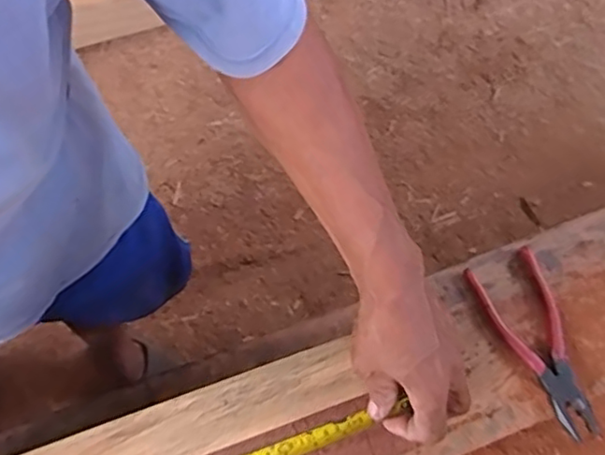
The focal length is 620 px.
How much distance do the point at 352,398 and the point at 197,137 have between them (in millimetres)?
965

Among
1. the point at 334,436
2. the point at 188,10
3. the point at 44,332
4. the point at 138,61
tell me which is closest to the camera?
the point at 188,10

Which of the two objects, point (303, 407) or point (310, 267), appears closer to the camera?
point (303, 407)

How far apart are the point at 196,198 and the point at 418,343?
946 mm

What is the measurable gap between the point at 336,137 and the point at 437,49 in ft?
3.914

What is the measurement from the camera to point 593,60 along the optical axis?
1566mm

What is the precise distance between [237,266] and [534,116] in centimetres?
79.6

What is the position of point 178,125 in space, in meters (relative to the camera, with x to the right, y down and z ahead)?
(-0.277, -0.226, 1.386)

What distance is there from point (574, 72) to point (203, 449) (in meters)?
1.405

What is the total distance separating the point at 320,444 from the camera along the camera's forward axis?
1.683 feet

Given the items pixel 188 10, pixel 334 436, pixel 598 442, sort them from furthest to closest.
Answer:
1. pixel 598 442
2. pixel 334 436
3. pixel 188 10

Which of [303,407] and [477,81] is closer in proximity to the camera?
[303,407]

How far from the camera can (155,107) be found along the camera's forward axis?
1.387m

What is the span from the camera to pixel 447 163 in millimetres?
1426

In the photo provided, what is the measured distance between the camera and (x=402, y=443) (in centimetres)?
51.5

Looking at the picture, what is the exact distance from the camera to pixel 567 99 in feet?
4.995

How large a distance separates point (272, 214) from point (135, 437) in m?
0.858

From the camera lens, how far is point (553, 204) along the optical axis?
54.33 inches

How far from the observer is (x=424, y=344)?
464mm

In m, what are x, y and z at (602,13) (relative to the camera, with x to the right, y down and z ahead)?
(0.773, -0.550, 1.601)

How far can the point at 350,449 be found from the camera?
20.28 inches

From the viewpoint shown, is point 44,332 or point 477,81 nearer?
point 44,332

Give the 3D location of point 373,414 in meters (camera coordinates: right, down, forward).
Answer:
(0.058, 0.153, 0.516)
